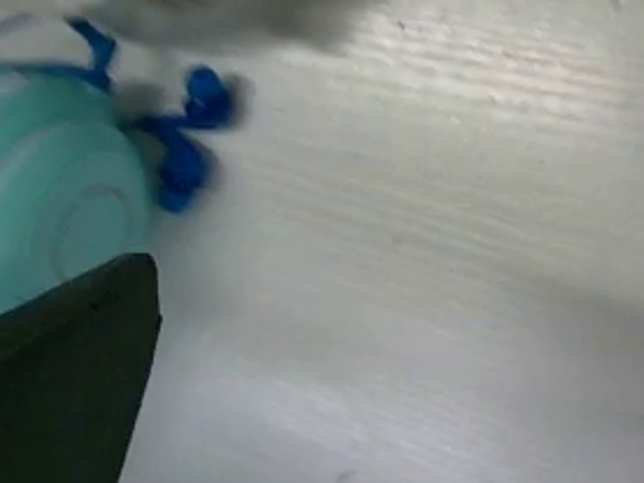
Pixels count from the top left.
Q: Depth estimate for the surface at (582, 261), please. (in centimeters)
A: Roughly 26.6 cm from the viewpoint.
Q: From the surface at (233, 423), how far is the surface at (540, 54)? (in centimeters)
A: Close to 16.1 cm.
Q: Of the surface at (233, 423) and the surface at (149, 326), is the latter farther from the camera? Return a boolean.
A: false
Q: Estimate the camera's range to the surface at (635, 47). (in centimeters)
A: Approximately 25.3 cm.
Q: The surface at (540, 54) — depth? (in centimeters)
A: Its depth is about 26.5 cm.
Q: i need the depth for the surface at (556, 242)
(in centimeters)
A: Estimated at 26.9 cm.
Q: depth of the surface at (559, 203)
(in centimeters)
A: Approximately 26.7 cm.
